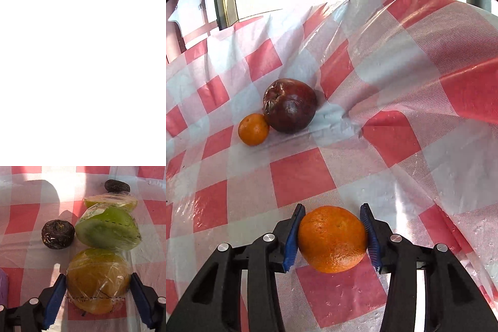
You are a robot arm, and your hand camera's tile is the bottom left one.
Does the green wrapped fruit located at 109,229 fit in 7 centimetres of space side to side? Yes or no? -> Yes.
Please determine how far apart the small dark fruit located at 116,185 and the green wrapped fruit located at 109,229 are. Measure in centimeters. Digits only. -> 10.4
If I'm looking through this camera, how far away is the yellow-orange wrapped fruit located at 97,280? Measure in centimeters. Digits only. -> 9.3
